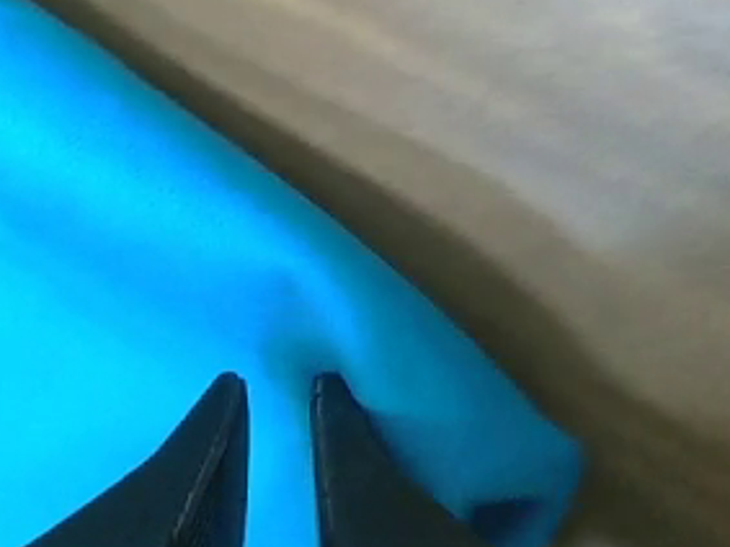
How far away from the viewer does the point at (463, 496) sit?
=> 5.2 inches
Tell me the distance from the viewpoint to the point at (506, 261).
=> 5.7 inches
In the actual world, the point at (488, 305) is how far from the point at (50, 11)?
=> 4.6 inches
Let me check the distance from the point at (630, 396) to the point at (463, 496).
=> 1.0 inches
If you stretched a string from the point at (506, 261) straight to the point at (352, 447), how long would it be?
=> 1.8 inches
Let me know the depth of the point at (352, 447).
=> 4.4 inches
